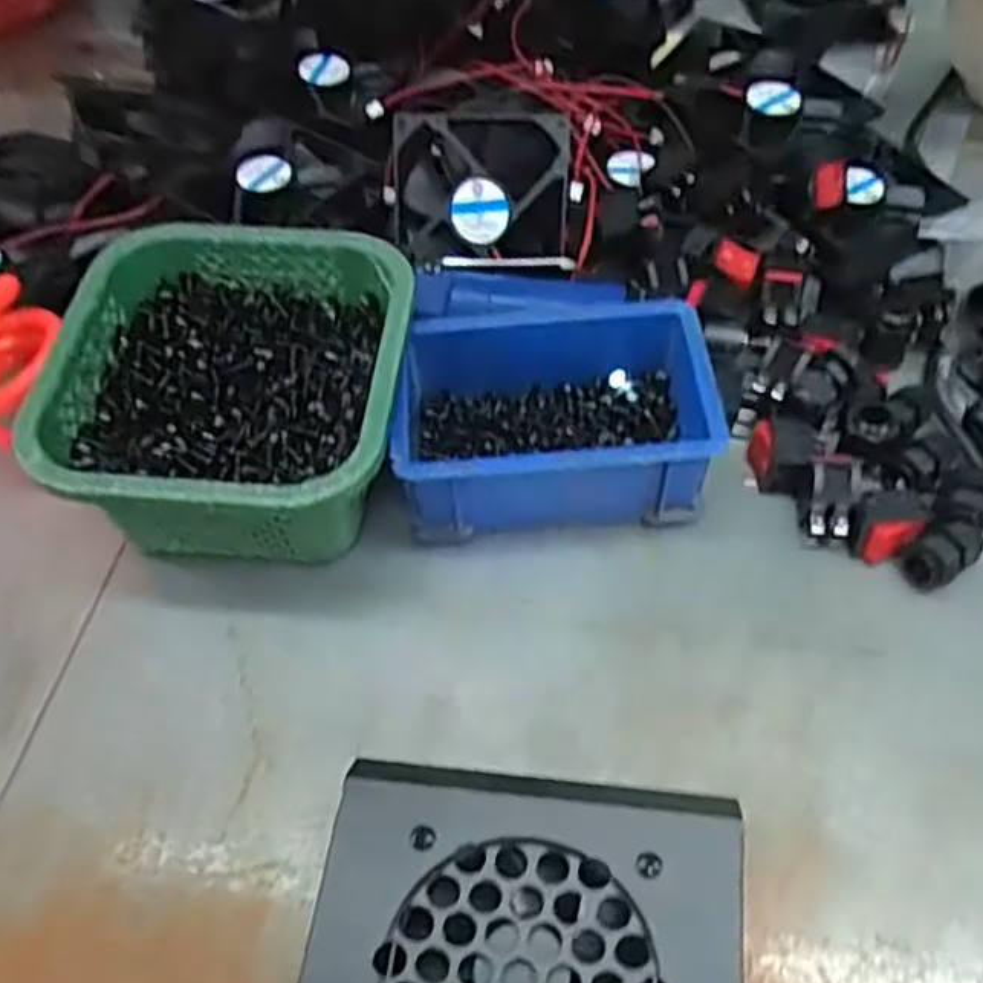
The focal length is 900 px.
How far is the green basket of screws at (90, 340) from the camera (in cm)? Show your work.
Opposite edges: (21, 410), (394, 408)
Actual span ≈ 17.6 cm
Apparent span = sqrt((394 - 21)^2 + (410 - 408)^2) = 373 px
Depth = focal length * actual span / apparent span = 900 * 17.6 / 373 = 42.5 cm
